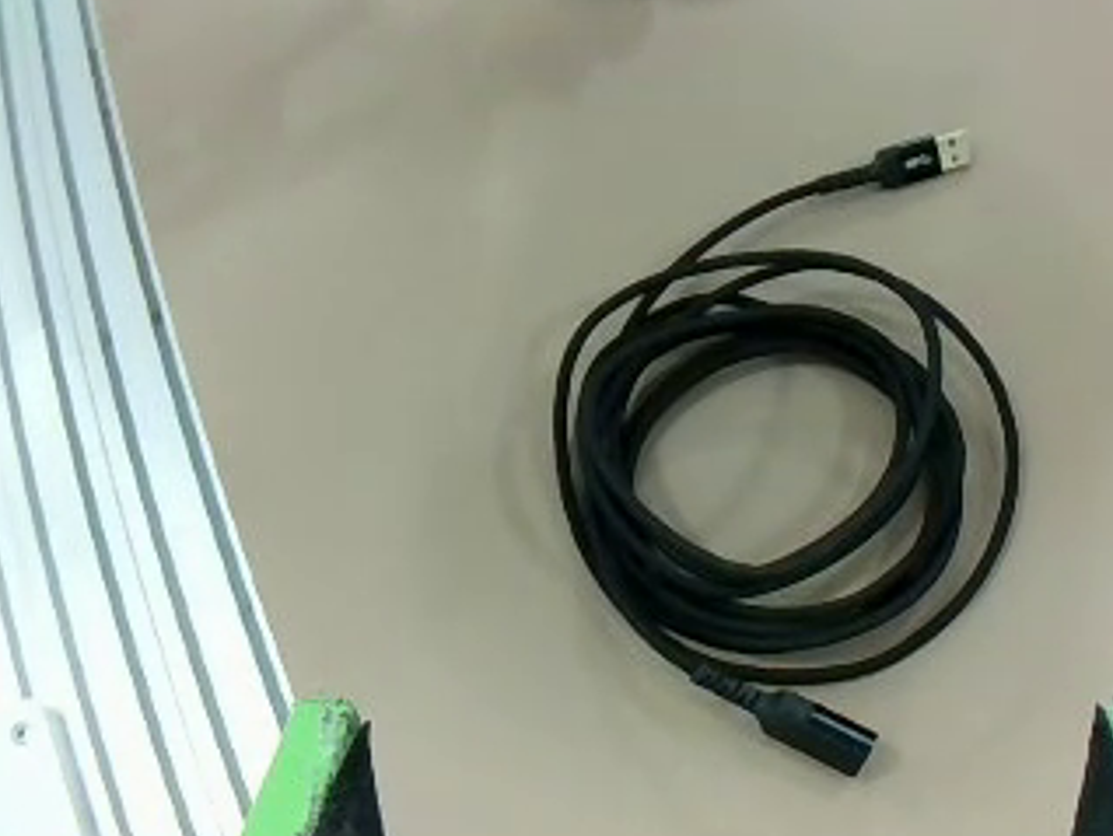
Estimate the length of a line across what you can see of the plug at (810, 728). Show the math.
Actual size ≈ 3.5 cm
Opposite edges: (757, 702), (866, 756)
Size in pixels = √((866 - 757)² + (756 - 702)²) = 122 px
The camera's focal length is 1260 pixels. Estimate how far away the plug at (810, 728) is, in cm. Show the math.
Distance = focal length · actual size / size in pixels = 1260 · 3.5 / 122 = 36.1 cm
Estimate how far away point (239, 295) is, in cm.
43.5
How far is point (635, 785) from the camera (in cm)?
36.1
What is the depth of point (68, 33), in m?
0.69
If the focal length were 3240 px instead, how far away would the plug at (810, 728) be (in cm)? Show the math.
Distance = focal length · actual size / size in pixels = 3240 · 3.5 / 122 = 93.0 cm
